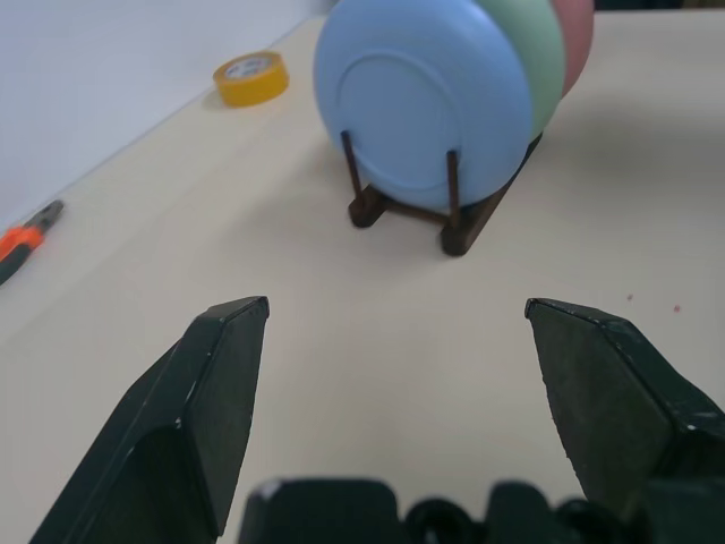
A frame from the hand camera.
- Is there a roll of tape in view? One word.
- Yes
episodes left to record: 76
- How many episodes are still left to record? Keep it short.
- 76 episodes
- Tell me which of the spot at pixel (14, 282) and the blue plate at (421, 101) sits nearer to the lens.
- the blue plate at (421, 101)
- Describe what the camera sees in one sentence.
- An open gripper faces a pale tabletop with colored plates standing in a dark rack, a yellow roll of tape, and an orange-and-black hand tool at the left edge.
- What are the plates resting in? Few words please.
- a dark brown rack
